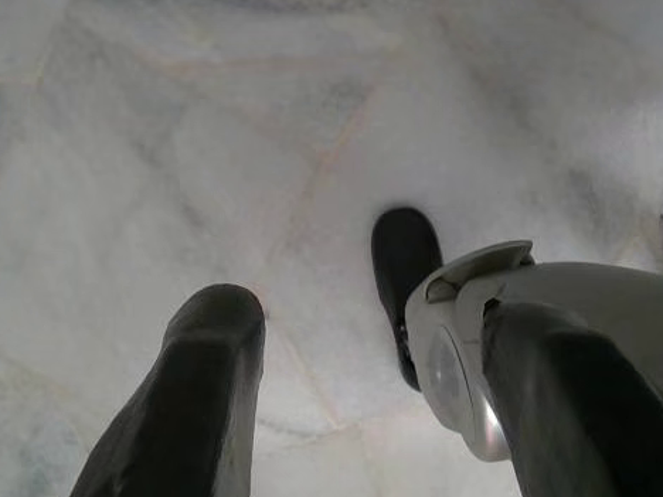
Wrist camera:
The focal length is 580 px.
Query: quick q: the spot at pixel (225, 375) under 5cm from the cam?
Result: no
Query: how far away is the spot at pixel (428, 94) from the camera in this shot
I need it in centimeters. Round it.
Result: Somewhere near 61cm.
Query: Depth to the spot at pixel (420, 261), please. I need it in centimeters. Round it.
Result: Roughly 61cm from the viewpoint.
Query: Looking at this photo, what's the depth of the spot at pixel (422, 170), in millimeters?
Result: Close to 617mm.
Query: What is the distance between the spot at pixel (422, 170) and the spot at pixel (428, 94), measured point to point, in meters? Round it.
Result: Approximately 0.08m.
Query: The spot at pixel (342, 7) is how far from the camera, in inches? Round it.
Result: 24in or so.
